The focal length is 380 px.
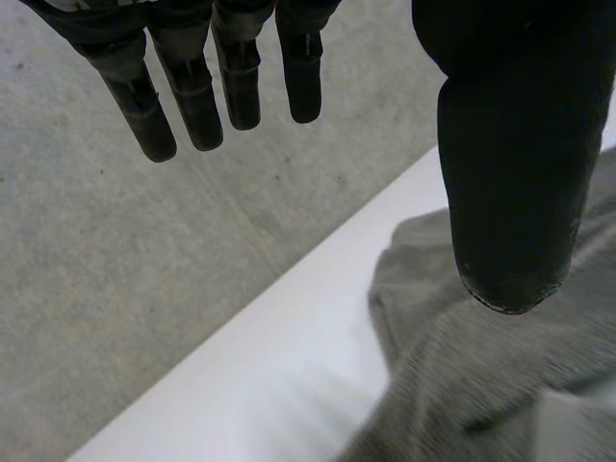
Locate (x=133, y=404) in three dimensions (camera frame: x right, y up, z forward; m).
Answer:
(-0.279, -0.271, 0.596)

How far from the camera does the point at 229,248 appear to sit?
0.67 meters

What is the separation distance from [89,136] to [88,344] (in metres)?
0.31

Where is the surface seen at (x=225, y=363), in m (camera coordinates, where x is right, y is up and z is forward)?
(-0.122, -0.190, 0.553)

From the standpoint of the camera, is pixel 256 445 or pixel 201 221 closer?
pixel 256 445

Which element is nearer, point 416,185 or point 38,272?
point 38,272

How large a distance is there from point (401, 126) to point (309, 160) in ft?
0.81

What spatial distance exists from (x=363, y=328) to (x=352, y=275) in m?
0.13

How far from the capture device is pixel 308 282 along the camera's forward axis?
25.03 inches

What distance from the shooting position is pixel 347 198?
775 mm

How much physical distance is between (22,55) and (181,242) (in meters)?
0.34

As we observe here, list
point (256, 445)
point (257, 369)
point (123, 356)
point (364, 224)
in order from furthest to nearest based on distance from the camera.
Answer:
point (364, 224) > point (123, 356) > point (257, 369) > point (256, 445)

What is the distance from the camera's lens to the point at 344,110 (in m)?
0.76

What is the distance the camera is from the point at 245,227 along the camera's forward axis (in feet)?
2.22

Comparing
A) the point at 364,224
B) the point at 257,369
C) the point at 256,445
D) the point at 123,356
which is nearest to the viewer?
the point at 256,445

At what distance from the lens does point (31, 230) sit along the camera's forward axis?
53.2 cm

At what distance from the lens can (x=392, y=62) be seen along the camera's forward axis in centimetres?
81.6

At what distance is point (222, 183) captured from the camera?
65.5 centimetres

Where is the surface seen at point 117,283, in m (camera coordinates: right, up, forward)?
(-0.298, -0.077, 0.586)

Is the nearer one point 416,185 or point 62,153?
point 62,153

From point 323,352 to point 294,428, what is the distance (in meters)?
0.10

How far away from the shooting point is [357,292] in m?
0.53

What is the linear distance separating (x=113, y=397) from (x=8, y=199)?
12.99 inches
